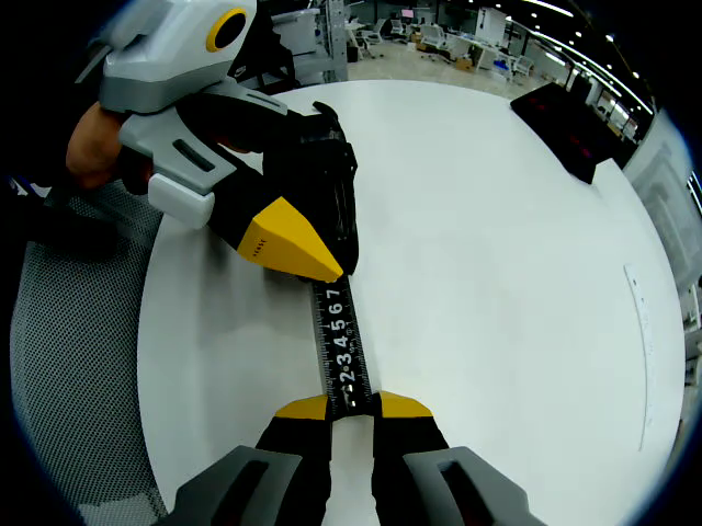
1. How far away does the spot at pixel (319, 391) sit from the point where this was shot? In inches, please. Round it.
5 in
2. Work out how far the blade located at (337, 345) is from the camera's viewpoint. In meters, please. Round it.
0.12 m
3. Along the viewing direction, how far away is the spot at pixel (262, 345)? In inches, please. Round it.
5 in
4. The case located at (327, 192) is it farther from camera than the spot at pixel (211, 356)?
No
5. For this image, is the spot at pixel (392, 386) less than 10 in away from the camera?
Yes
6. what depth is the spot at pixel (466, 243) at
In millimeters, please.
166 mm
